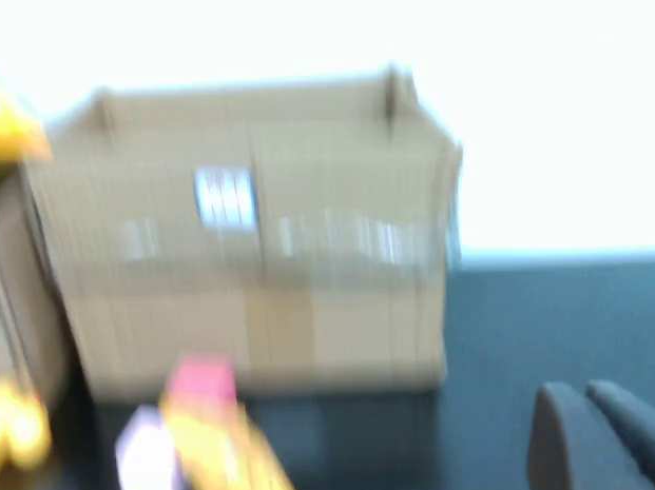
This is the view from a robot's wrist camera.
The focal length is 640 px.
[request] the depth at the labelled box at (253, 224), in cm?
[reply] 43.5 centimetres
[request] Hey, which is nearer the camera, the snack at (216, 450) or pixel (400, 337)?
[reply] The snack at (216, 450)
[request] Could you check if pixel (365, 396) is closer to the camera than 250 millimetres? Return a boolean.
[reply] False
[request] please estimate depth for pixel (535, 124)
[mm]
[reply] 628 millimetres
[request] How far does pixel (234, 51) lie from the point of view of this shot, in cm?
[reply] 59.1 centimetres
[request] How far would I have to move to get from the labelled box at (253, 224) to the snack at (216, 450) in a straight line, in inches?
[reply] 5.8 inches
